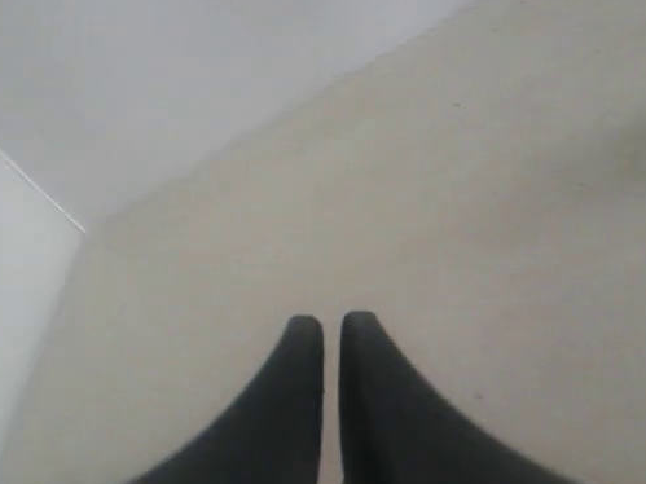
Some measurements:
1. What is the depth separation between pixel (578, 348) and pixel (62, 227), the farther of the two?
41.4 centimeters
2. Which lies at the greater depth: pixel (27, 253) or pixel (320, 287)?
Pixel (27, 253)
3. what depth is pixel (166, 224) at
59.8 centimeters
4. please estimate depth for pixel (570, 413)
27.7 centimeters
5. Pixel (33, 214) is how far from the camera?
68.3 centimeters
